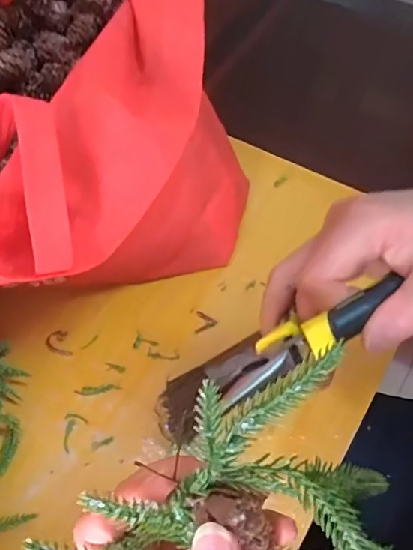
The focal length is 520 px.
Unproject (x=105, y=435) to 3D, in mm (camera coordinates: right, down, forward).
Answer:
(-77, 123, 372)

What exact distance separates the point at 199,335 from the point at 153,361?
0.142 feet

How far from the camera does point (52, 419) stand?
0.380 metres

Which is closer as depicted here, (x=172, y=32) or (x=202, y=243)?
(x=172, y=32)

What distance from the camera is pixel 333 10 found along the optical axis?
2.119ft

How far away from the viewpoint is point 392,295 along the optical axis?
226mm

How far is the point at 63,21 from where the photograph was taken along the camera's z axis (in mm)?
478

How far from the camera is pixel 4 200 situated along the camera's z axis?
317 millimetres

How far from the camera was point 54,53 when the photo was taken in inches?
18.58

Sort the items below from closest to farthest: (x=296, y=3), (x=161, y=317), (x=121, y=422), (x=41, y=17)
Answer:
(x=121, y=422), (x=161, y=317), (x=41, y=17), (x=296, y=3)

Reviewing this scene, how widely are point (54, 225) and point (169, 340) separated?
0.147 metres

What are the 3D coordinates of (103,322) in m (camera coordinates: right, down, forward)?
(-0.085, 0.043, 0.424)

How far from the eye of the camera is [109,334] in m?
0.419

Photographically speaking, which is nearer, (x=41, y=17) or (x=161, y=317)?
(x=161, y=317)

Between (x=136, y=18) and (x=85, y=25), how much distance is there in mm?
87

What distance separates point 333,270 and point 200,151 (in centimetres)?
22.3

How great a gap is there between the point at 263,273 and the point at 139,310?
11.3 cm

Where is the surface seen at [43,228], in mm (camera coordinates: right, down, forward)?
(-95, -23, 308)

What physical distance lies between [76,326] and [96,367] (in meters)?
0.041

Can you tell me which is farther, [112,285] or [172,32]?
[112,285]

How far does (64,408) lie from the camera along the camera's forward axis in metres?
0.385

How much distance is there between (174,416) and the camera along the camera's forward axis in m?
0.363

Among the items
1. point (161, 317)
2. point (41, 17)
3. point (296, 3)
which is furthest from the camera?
point (296, 3)
